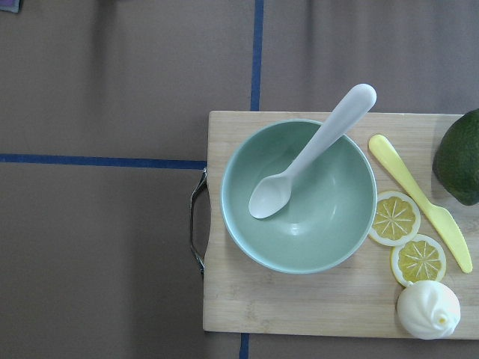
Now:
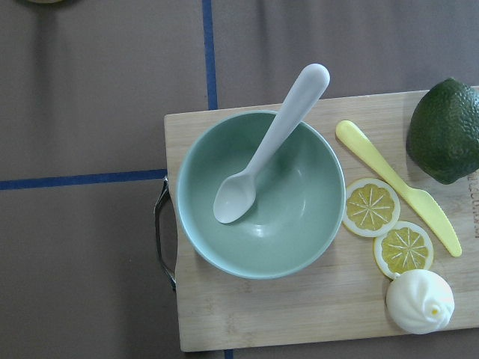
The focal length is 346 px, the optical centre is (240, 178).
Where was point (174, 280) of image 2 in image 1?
[202, 265]
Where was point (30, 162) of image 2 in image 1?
[79, 141]
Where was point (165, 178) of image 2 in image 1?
[204, 170]
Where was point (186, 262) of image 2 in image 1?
[216, 250]
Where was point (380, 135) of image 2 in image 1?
[410, 152]
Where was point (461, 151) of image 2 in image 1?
out of view
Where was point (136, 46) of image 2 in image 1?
[188, 42]
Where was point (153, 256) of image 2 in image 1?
[185, 241]
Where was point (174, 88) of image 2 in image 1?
[220, 86]
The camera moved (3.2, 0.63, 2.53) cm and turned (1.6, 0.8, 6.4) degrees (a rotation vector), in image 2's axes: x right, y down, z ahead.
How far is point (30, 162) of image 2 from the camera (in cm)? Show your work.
Same point in image 1: (79, 141)
Lens distortion: small
Corrected for the turn = (79, 141) rotated by (-1.6, -0.8, -6.4) degrees = (71, 169)
Parallax in x = 71 - 30 = 41 px
Pixels from centre = 71 - 240 = -169 px
Depth = (focal length * move right - pixels from centre * move ahead) / parallax = (346 * 3.2 - (-169) * 2.53) / 41 = (1107.2 - (-427.57)) / 41 = 1534.77 / 41 = 37.4 cm
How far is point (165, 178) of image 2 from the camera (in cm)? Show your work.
Same point in image 1: (204, 170)
Lens distortion: small
Corrected for the turn = (204, 170) rotated by (-1.6, -0.8, -6.4) degrees = (199, 184)
Parallax in x = 199 - 165 = 34 px
Pixels from centre = 199 - 240 = -41 px
Depth = (focal length * move right - pixels from centre * move ahead) / parallax = (346 * 3.2 - (-41) * 2.53) / 34 = (1107.2 - (-103.73)) / 34 = 1210.93 / 34 = 35.6 cm
